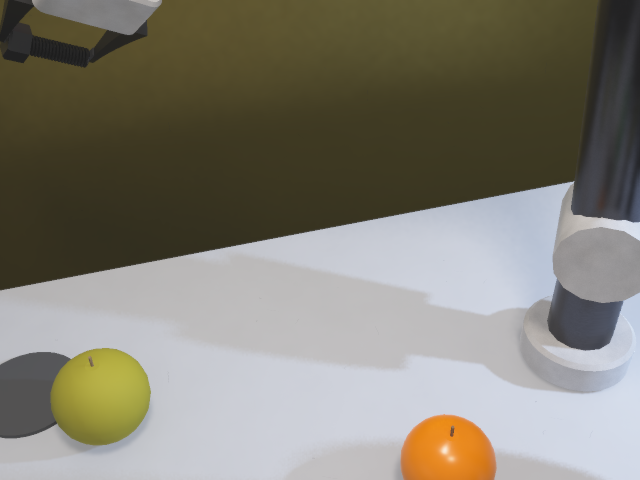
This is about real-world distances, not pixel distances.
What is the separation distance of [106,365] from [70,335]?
15.3 cm

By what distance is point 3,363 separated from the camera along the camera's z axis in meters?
0.72

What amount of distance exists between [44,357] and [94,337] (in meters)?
0.05

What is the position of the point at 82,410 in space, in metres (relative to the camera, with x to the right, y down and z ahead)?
(-0.191, 0.137, 0.605)

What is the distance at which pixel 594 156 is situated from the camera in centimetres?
57.0

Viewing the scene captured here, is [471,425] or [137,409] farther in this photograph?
[137,409]

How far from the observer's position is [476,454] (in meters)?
0.56

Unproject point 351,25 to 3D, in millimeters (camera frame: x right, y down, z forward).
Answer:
(41, -281, 986)

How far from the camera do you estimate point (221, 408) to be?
68.1cm

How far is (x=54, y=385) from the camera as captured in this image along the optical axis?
0.62 m

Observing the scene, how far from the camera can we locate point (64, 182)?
100.6 cm

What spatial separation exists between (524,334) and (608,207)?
0.17m

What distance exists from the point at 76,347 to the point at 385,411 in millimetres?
311

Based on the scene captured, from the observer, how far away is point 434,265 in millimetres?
831

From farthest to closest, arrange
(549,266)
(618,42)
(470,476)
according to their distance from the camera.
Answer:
1. (549,266)
2. (470,476)
3. (618,42)

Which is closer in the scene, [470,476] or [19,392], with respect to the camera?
[470,476]

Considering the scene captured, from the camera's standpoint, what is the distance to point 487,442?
0.58 metres
